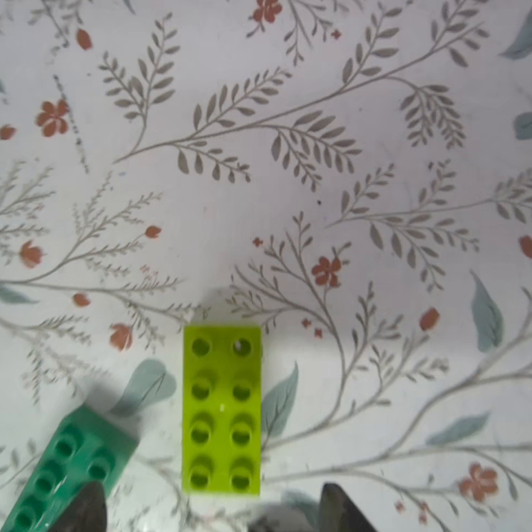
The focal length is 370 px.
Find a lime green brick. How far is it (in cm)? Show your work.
Pixel: (222, 350)
Endpoints: (183, 410), (260, 410)
Span in pixels = 260 - 183 = 77 px
Actual span ≈ 3.1 cm
Depth = focal length * actual span / span in pixels = 370 * 3.1 / 77 = 14.9 cm
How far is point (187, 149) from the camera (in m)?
0.171
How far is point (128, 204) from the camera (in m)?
0.172
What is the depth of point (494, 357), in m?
0.161
